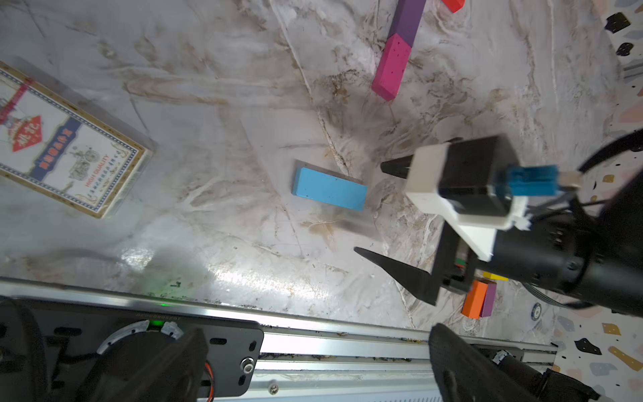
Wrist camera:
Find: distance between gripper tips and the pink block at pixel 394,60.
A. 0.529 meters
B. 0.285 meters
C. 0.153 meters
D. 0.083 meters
B. 0.285 meters
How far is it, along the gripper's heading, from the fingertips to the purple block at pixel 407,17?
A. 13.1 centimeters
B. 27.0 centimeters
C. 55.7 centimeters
B. 27.0 centimeters
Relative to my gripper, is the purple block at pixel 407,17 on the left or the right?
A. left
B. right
B. right
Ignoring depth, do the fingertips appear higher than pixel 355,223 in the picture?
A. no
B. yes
A. no
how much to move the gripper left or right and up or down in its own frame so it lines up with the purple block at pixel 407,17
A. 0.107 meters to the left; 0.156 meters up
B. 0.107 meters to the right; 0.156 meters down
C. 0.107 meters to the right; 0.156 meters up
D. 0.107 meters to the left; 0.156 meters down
C. 0.107 meters to the right; 0.156 meters up
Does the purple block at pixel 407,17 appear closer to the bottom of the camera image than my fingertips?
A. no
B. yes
A. no
